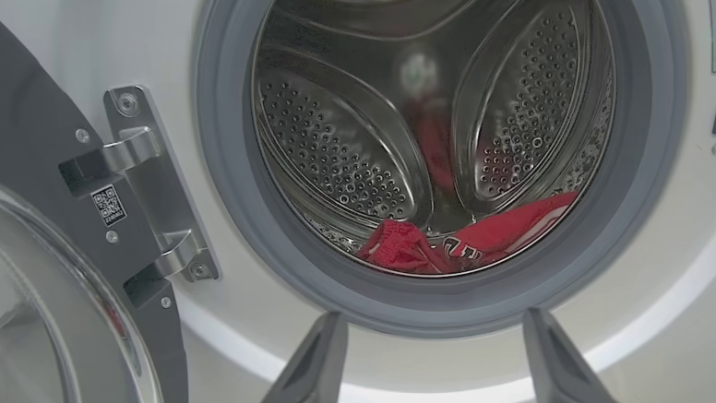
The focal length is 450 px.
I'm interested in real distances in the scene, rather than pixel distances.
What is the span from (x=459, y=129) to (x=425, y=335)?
34.0cm

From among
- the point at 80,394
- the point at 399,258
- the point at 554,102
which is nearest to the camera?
the point at 80,394

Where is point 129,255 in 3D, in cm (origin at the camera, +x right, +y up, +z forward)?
(-12.7, -3.1, 27.2)

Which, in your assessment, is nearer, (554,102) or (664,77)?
(664,77)

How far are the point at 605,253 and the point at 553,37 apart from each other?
342 mm

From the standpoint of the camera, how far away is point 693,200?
11.70 inches

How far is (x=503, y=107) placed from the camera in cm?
59.2

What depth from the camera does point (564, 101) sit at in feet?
1.89

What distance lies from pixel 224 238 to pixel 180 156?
0.06 metres

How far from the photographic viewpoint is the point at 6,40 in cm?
22.1

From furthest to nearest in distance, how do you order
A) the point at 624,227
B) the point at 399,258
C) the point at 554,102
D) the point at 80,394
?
the point at 554,102 → the point at 399,258 → the point at 624,227 → the point at 80,394

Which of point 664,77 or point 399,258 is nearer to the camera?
point 664,77

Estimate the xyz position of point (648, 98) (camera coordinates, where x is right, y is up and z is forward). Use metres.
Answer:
(0.184, 0.067, 0.272)

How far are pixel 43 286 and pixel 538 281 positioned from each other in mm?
302

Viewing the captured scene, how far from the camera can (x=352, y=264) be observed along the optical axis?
38.7 centimetres

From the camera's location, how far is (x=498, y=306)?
1.127 feet

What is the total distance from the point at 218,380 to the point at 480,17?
0.48 m

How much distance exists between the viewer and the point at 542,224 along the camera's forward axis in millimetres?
384

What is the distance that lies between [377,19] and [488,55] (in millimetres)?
143

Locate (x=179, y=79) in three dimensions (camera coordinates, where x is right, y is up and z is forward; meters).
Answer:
(-0.103, 0.070, 0.289)

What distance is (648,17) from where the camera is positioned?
0.25 meters

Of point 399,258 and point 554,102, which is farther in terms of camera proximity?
point 554,102

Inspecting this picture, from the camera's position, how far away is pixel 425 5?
553 mm
